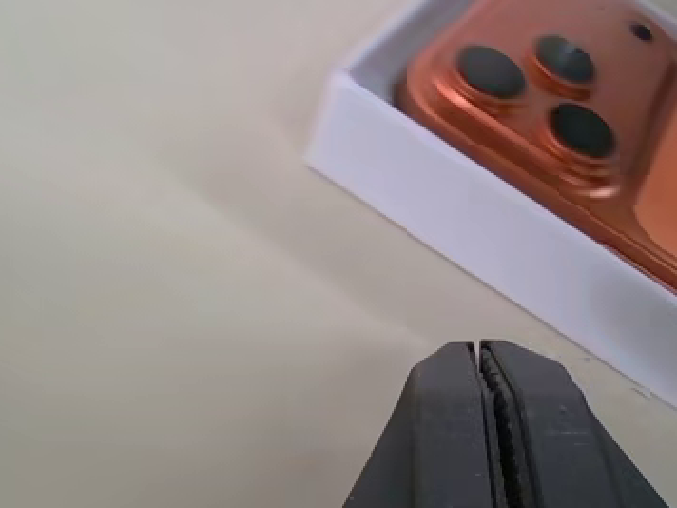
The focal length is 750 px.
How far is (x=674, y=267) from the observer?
0.120 metres

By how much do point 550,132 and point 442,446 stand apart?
7.4 cm

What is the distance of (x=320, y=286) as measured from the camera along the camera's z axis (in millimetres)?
121

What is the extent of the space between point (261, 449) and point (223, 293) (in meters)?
0.027

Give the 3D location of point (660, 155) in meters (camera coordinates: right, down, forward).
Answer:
(0.062, -0.019, 0.139)

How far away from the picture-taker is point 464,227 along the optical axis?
127 millimetres

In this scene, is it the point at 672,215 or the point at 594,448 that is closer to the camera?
the point at 594,448

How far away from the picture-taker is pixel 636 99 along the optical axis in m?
0.150

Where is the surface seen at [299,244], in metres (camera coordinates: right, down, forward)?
(-0.006, -0.001, 0.125)

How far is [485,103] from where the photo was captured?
127 mm

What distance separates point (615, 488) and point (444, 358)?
28 millimetres

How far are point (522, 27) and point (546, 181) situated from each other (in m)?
0.043

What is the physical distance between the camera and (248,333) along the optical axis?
0.110m

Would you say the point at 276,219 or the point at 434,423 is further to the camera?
the point at 276,219

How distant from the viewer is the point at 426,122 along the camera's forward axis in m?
0.127

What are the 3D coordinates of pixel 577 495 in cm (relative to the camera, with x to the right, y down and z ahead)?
(2.1, 2.1, 6.2)

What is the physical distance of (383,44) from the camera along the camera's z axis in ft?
0.432

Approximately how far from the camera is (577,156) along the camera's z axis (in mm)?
125

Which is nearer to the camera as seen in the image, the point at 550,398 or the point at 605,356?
the point at 550,398

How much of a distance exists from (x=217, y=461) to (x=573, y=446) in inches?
1.82
